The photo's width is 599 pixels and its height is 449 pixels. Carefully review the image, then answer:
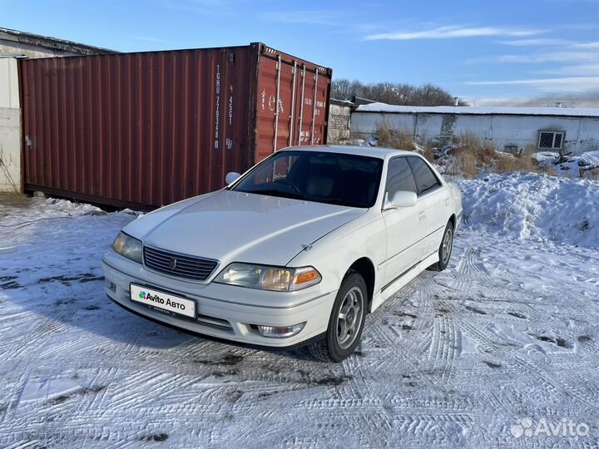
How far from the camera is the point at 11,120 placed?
33.0 feet

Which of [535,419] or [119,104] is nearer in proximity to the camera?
[535,419]

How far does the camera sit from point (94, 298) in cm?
433

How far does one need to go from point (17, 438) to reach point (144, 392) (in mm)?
681

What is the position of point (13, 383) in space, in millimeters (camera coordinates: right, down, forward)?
(-1753, 977, 2918)

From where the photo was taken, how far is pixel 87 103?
9.04m

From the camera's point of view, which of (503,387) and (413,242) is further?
(413,242)

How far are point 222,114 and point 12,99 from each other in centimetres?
542

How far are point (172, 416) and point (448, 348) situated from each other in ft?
6.98

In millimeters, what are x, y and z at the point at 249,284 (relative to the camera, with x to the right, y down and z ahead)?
(-303, 363, 2865)

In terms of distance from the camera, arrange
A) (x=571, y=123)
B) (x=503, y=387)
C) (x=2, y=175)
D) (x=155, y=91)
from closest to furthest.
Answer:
(x=503, y=387), (x=155, y=91), (x=2, y=175), (x=571, y=123)

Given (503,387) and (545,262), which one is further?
(545,262)

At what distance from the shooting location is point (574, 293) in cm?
515

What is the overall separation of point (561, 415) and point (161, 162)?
23.4 feet

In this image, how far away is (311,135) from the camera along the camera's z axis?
29.2 feet

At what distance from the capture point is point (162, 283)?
120 inches

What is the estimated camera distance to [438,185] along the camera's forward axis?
5.43 metres

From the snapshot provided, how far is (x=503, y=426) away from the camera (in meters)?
2.70

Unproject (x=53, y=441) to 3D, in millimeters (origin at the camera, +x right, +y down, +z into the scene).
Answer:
(-1242, 1099, 2404)

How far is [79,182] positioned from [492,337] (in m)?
8.30

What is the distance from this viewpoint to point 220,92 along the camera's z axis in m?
7.56

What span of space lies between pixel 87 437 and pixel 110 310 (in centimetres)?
175

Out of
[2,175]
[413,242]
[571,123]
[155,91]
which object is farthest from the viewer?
[571,123]
